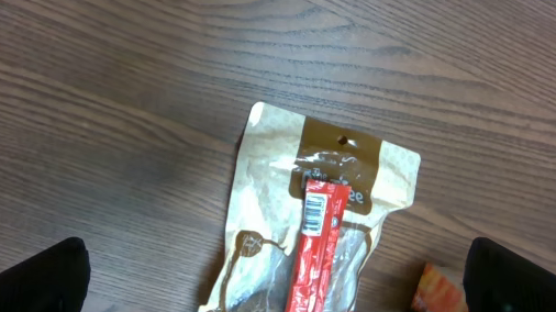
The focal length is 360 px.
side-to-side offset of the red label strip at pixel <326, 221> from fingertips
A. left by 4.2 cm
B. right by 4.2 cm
B
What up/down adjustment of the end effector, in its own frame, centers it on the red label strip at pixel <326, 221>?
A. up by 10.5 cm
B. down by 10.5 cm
B
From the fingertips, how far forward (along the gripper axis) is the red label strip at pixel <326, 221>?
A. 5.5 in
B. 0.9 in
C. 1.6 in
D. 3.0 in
A
